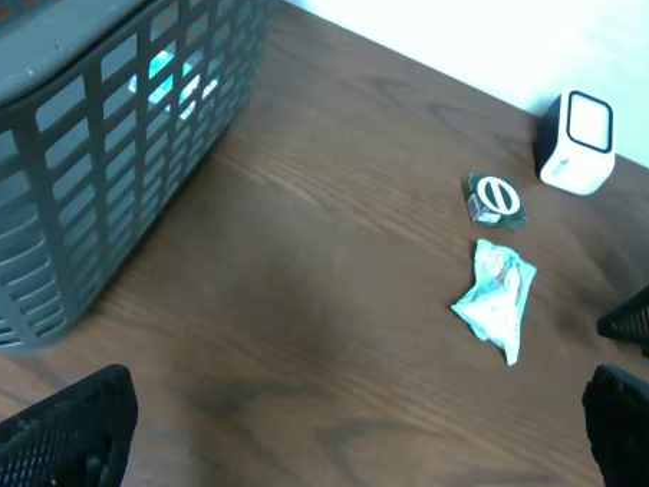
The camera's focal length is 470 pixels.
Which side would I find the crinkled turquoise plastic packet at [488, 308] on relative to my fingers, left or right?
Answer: Should be right.
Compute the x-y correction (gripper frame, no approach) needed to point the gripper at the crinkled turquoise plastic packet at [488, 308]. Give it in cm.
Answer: It's 12.5 cm right and 19.0 cm down.
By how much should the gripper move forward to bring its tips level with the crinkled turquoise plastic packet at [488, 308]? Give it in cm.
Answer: Roughly 29.5 cm ahead of the tips.
